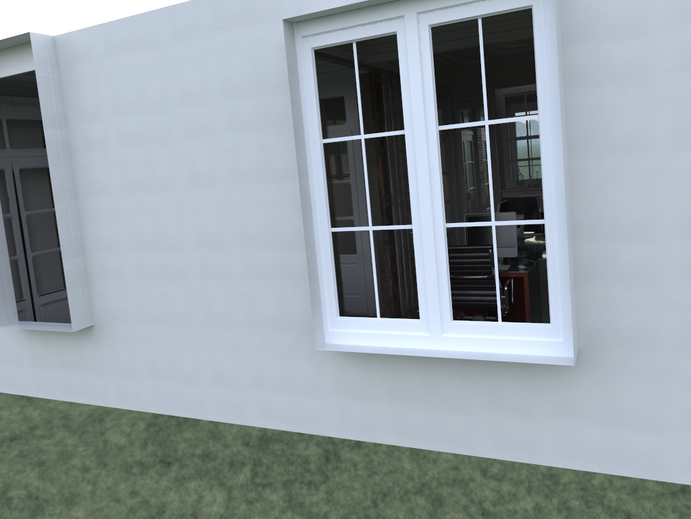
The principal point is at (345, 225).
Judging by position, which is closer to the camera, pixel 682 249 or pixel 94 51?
pixel 682 249

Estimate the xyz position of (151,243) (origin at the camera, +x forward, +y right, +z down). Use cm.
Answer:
(451, -147, 13)

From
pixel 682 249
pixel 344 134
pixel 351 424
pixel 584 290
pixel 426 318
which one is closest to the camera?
pixel 682 249

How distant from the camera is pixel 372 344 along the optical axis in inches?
144

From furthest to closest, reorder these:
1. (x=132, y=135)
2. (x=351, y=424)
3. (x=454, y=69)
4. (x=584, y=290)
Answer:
(x=454, y=69) > (x=132, y=135) > (x=351, y=424) > (x=584, y=290)

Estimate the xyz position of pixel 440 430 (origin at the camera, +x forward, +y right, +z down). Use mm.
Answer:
(3682, 588, 1260)

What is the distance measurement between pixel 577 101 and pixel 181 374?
3370mm

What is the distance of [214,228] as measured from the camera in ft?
13.9

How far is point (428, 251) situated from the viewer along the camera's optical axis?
135 inches

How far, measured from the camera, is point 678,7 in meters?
2.85

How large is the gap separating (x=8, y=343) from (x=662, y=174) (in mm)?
5421

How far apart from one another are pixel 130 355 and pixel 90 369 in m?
0.50

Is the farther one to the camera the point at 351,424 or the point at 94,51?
the point at 94,51

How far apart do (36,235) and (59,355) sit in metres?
2.07

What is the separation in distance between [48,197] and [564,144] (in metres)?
5.89

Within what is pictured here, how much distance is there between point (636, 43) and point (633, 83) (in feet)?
0.63

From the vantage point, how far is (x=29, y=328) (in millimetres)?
5006

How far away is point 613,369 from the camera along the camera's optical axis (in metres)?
3.20

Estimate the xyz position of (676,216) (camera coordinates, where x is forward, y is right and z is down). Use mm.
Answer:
(2970, 1645, -47)

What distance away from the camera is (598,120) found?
307 cm

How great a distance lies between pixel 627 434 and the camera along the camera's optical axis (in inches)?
126

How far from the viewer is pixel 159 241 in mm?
4475

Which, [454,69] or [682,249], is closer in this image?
[682,249]
